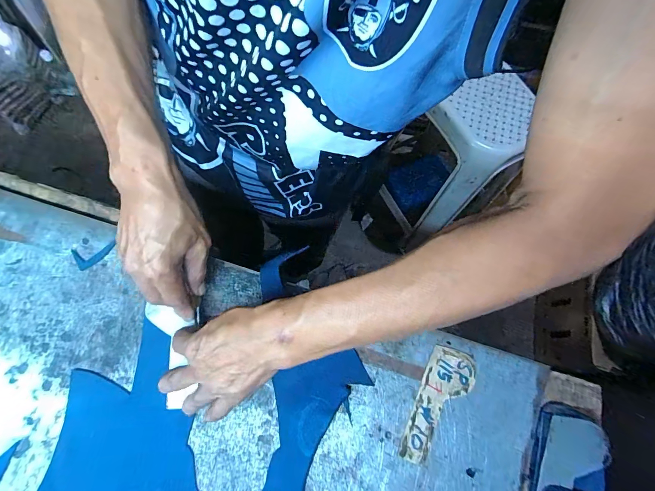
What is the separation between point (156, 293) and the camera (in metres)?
0.309

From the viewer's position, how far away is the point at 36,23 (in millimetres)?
1233

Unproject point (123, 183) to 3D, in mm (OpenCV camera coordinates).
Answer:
(-178, -54, 282)

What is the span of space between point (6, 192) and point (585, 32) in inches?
21.72

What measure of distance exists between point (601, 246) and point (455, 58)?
14.5cm

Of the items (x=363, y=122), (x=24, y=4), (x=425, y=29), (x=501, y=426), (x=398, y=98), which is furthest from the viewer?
(x=24, y=4)

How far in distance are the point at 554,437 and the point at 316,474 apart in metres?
0.264

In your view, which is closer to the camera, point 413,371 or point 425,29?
point 425,29

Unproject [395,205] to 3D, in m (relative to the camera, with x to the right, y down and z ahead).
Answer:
(0.269, -0.159, 1.279)

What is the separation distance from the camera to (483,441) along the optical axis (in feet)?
1.185

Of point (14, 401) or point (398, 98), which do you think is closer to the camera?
point (398, 98)

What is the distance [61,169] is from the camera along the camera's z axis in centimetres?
141.3

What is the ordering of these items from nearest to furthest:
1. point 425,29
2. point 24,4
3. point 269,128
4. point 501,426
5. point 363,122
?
point 425,29 → point 363,122 → point 269,128 → point 501,426 → point 24,4

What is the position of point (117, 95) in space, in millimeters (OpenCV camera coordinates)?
(-175, -125, 269)

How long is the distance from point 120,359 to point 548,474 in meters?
0.482

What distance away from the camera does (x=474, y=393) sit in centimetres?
37.2

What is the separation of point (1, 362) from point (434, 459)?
0.484 meters

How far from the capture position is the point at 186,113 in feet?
1.494

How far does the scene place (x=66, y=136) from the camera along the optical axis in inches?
56.29

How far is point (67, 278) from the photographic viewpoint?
372 mm

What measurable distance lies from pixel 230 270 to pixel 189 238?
96 mm

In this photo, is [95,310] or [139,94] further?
[95,310]

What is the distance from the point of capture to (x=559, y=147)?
0.172 metres
